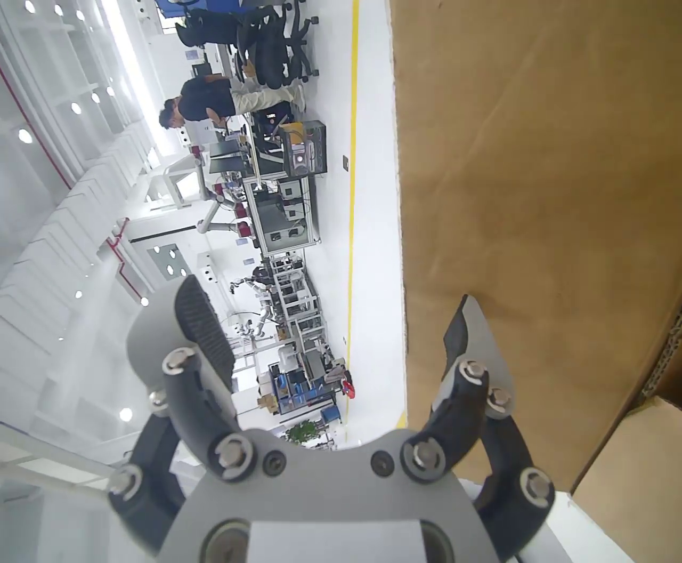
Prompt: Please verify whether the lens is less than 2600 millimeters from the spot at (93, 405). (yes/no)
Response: no

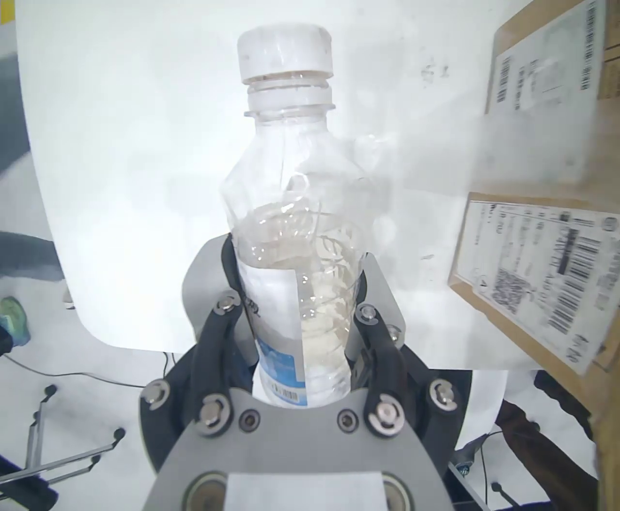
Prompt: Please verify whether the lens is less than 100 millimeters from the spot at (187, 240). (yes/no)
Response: no

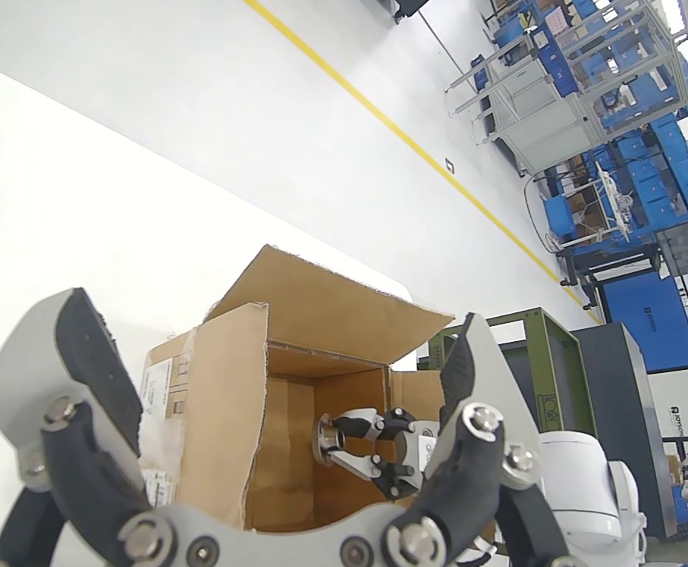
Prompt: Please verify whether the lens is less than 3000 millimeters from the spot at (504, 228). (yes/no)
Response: no

